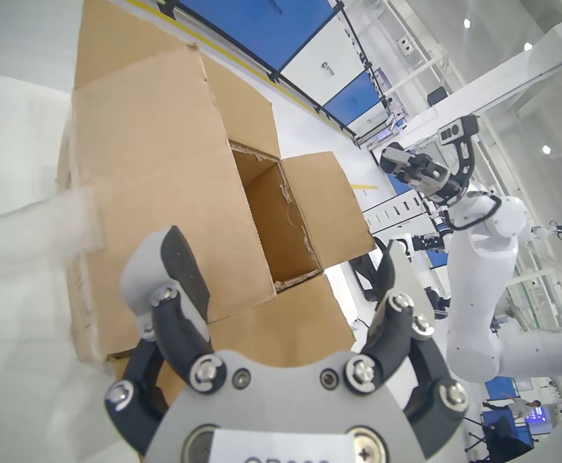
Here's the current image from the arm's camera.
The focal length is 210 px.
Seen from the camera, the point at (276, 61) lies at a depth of 2.30 metres.
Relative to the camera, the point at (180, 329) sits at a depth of 0.07 metres.
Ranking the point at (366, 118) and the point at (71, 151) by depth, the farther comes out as the point at (366, 118).
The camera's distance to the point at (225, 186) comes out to 0.17 metres.
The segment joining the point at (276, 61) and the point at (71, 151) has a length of 2.83 metres.
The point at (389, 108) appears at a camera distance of 3.95 metres.
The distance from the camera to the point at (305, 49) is 2.28 metres.
